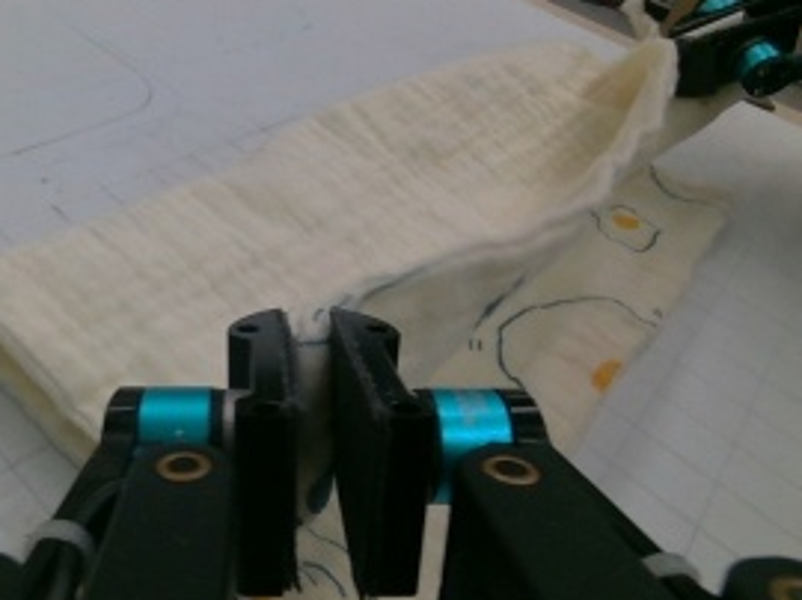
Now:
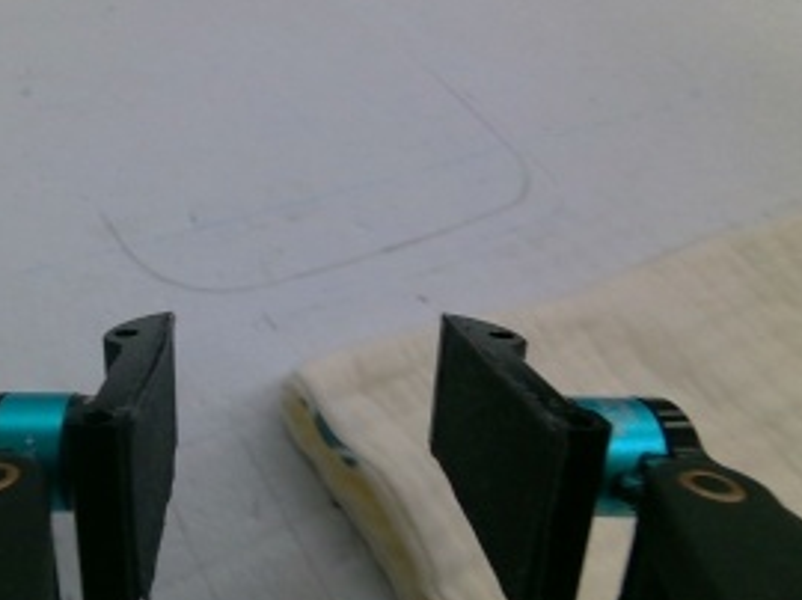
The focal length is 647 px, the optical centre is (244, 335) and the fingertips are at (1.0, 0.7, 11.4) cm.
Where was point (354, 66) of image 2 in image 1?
[0, 28]
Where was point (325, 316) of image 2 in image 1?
out of view
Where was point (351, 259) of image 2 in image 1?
out of view
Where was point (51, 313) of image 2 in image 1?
out of view
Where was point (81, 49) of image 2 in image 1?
out of view
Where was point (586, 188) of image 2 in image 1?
[203, 95]
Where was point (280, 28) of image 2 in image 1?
out of view
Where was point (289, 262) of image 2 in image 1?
out of view
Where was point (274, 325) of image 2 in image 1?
out of view
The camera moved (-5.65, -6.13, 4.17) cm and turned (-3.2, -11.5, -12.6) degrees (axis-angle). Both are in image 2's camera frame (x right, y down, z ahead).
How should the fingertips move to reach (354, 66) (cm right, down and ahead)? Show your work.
Match in image 1: (0, 28)
Lens distortion: small
With the camera's turn undone = (0, 28) rotated by (3.2, 11.5, 12.6) degrees = (208, -35)
Disparity in x = 208 − 354 = -146 px
Pixels from centre = 208 − 244 = -36 px
Depth = (focal length × move right − pixels from centre × move ahead) ÷ disparity = (647 × (-5.65) − (-36) × 4.17) ÷ (-146) = (-3655.55 − (-150.12)) ÷ (-146) = -3505.43 ÷ (-146) = 24.0 cm
Right of the camera = (x − centre x) × depth ÷ focal length = (354 − 244) × 24.0 ÷ 647 = 4.1 cm
Down from the camera = (y − centre y) × depth ÷ focal length = (66 − 335) × 24.0 ÷ 647 = -10.0 cm
From the fingertips = (right, down, depth) − fingertips = (4.1, -10.0, 24.0) − (1.0, 0.7, 11.4) = (3.1, -10.7, 12.6) cm
Is that point where the fingertips would close? no
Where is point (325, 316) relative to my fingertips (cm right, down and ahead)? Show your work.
Match in image 1: out of view, so can't triangulate
Estimated depth ≈ 16.4 cm
Right of the camera = (x − centre x) × depth ÷ focal length = (325 − 244) × 16.4 ÷ 647 = 2.1 cm
Down from the camera = (y − centre y) × depth ÷ focal length = (316 − 335) × 16.4 ÷ 647 = -0.5 cm
From the fingertips = (right, down, depth) − fingertips = (2.1, -0.5, 16.4) − (1.0, 0.7, 11.4) = (1.1, -1.2, 5.0) cm
Is that point where the fingertips would close? no
